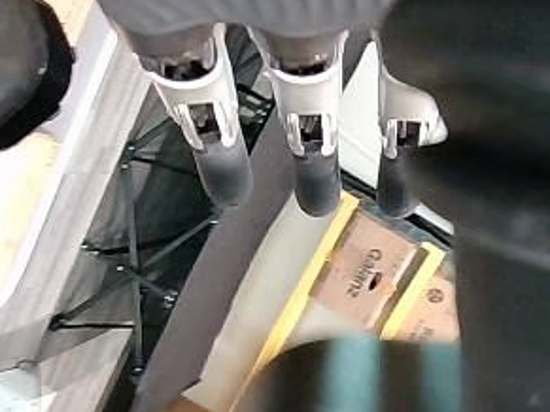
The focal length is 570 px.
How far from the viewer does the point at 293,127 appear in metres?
0.176

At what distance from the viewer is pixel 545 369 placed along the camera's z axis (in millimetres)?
74

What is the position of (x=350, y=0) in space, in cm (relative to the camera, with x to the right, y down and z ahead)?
(1.2, -3.0, 8.9)

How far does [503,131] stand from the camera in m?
0.064

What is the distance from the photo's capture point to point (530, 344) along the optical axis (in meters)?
0.074

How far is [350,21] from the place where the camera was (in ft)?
0.314

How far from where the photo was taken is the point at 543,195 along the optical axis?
0.060m

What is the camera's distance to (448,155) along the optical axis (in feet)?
0.230

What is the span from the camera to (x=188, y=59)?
0.125 m

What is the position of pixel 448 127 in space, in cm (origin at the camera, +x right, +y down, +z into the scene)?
(2.2, -1.0, 7.2)

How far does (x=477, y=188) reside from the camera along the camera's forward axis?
0.066 m

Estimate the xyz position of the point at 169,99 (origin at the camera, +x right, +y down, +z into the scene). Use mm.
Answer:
(-24, -25, 151)
